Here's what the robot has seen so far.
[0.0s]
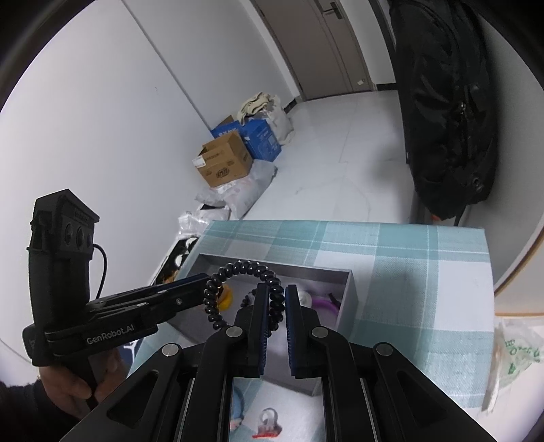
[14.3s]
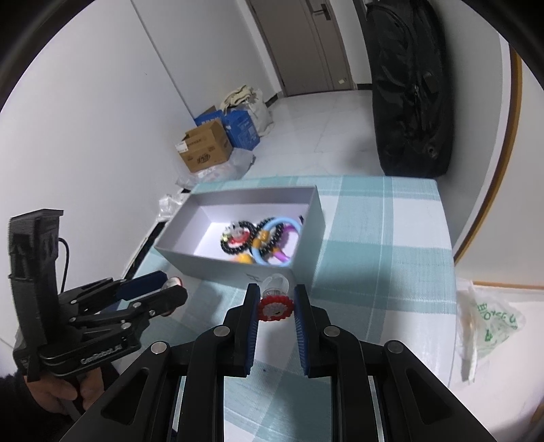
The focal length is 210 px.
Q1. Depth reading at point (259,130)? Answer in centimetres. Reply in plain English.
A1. It's about 144.3cm away.

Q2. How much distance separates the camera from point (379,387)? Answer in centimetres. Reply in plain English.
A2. The depth is 5.6cm.

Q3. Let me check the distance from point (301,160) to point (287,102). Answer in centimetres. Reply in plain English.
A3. Straight line: 134.7cm.

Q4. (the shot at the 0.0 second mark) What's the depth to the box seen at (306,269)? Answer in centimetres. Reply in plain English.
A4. Approximately 17.5cm.

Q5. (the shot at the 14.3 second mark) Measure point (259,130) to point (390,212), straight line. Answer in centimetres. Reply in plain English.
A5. I get 146.8cm.

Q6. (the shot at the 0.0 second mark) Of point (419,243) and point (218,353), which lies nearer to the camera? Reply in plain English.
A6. Point (218,353) is the nearer one.

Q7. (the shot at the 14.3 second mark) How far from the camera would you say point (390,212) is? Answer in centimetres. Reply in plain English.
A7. Roughly 22.6cm from the viewpoint.

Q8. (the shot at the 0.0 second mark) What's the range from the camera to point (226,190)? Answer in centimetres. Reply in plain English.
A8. 110.3cm, roughly.

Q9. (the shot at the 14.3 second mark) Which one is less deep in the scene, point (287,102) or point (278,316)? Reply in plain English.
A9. Point (278,316) sits closer.

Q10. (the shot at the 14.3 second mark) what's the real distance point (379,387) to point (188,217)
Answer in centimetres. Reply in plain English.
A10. My estimate is 28.6cm.

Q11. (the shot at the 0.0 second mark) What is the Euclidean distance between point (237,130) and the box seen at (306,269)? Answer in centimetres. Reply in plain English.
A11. Somewhere around 117.2cm.

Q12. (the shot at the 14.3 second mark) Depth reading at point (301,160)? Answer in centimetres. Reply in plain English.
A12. 111.9cm, roughly.

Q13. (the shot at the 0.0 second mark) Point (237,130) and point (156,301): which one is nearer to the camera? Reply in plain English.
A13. Going with point (156,301).

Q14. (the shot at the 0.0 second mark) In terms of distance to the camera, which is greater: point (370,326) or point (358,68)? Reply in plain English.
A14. Looks like point (358,68).

